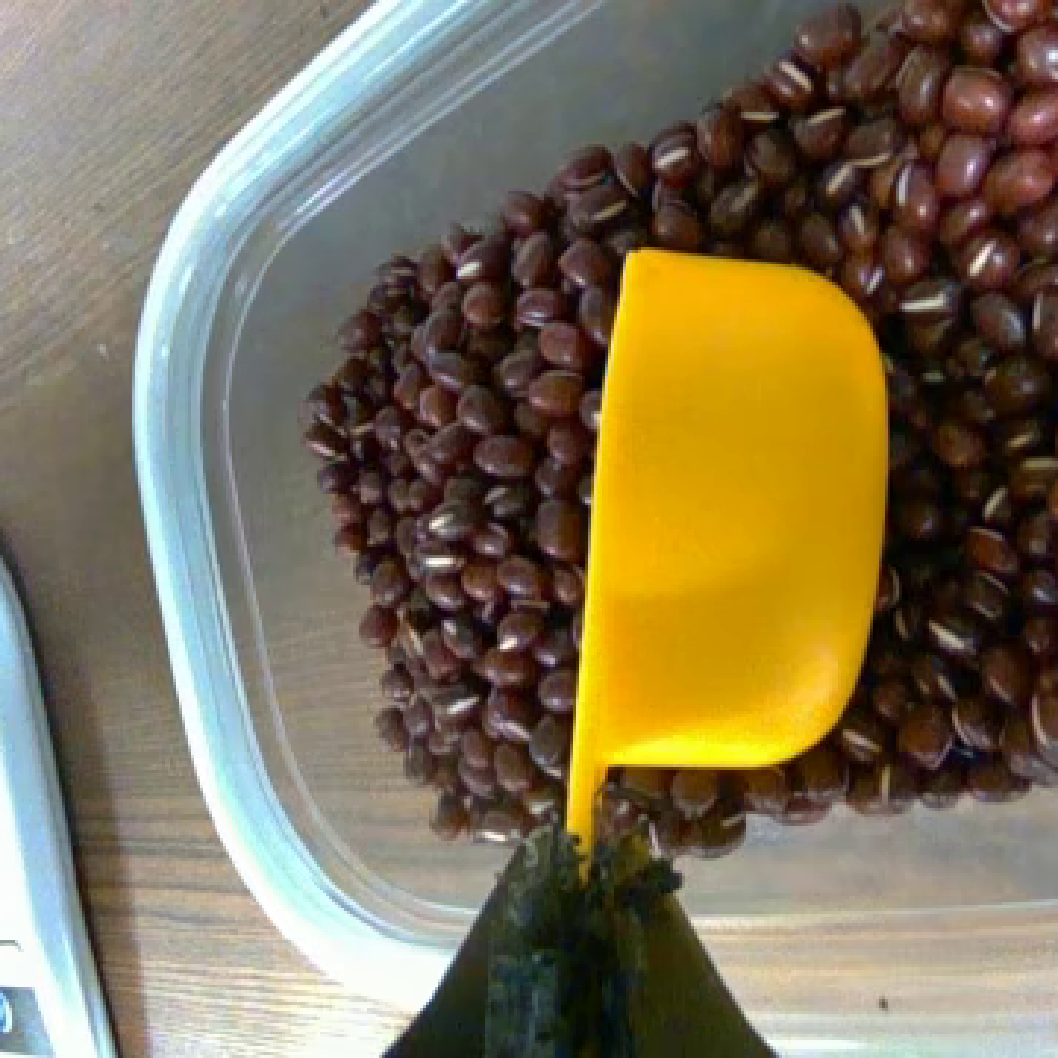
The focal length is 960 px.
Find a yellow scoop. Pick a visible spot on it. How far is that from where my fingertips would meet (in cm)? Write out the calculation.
Where the fingertips would meet: pixel (592, 878), depth ≈ 9.5 cm
Yellow scoop: pixel (742, 454), depth ≈ 10.2 cm
Ahead = object depth - fingertip depth = 10.2 - 9.5 = 0.7 cm
Right of the fingertips ≈ 1.6 cm
Down from the fingertips ≈ -4.3 cm
Distance = √(ahead² + right² + down²) = √(0.7² + 1.6² + (-4.3)²) = 4.6 cm
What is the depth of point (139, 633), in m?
0.282
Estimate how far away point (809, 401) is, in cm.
10.4
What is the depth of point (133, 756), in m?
0.287
